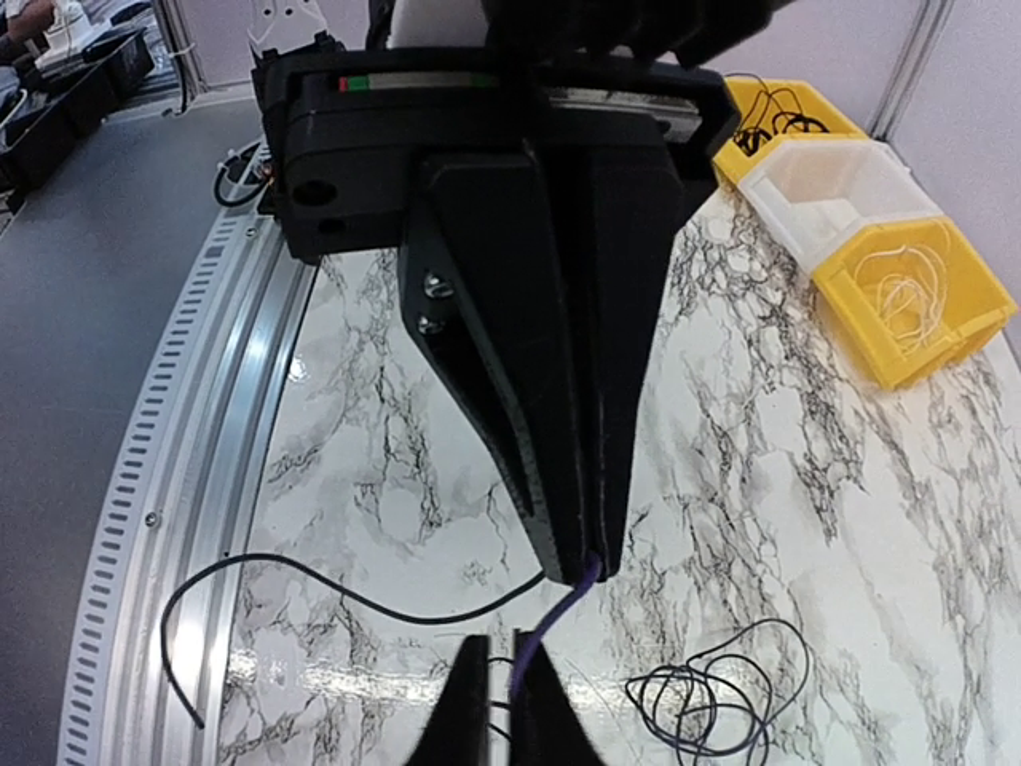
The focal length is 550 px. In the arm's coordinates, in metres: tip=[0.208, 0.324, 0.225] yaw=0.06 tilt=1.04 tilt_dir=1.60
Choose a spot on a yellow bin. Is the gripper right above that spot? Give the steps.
Yellow bin: pixel (870, 315)
Spot straight below the gripper: (486, 688)
Error right in the picture ≈ 0.304 m
Error up in the picture ≈ 0.233 m
Picture right, in the arm's axes = (cos(yaw), sin(yaw)) = (cos(0.06), sin(0.06)) = (0.998, 0.060)
Picture up, in the arm's axes = (-sin(yaw), cos(yaw)) = (-0.060, 0.998)
Move = error right * picture right + error up * picture up = 0.304 * (0.998, 0.060) + 0.233 * (-0.060, 0.998) = (0.289, 0.251) m
Target = tip + move = (0.208, 0.324) + (0.289, 0.251) = (0.497, 0.575) m
Distance to move = sqrt(0.289^2 + 0.251^2) = 0.383 m
Lined up (within 0.02 m)? 0.383 >= 0.02, so no
